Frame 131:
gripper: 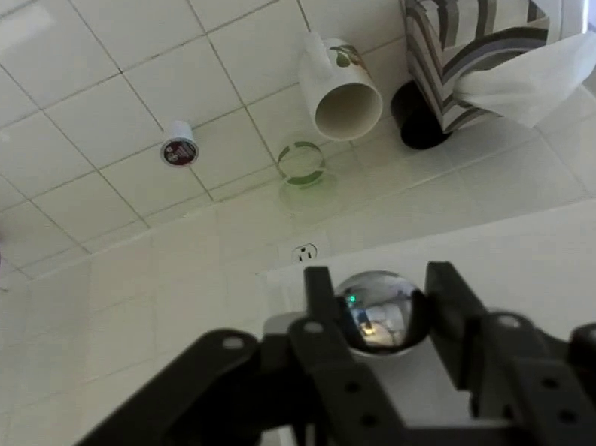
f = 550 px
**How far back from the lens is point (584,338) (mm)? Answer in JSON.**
{"value_mm": 120}

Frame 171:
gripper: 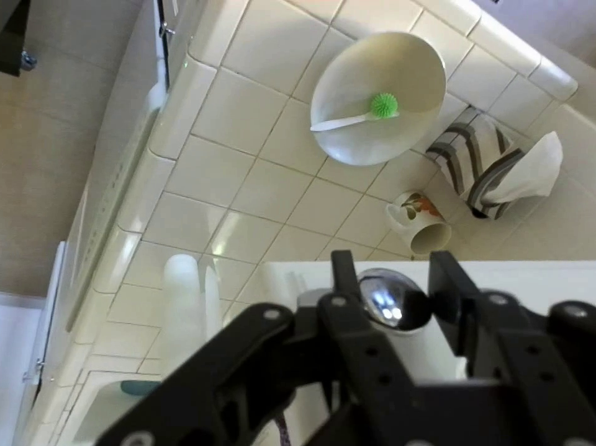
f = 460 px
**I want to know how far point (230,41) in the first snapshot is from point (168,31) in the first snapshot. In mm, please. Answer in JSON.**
{"value_mm": 71}

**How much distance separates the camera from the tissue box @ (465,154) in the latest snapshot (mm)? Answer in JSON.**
{"value_mm": 731}

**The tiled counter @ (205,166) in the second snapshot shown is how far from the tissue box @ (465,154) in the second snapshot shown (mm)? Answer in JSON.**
{"value_mm": 416}

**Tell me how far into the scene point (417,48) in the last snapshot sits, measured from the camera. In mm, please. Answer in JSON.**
{"value_mm": 643}

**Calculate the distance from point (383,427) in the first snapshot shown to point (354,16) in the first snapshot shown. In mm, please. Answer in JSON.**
{"value_mm": 634}

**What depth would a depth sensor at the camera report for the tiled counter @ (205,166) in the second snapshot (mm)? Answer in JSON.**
{"value_mm": 716}

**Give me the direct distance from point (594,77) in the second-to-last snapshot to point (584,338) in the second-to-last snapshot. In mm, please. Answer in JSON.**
{"value_mm": 725}

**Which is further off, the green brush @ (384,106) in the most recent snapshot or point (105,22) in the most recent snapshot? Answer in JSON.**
{"value": "point (105,22) in the most recent snapshot"}

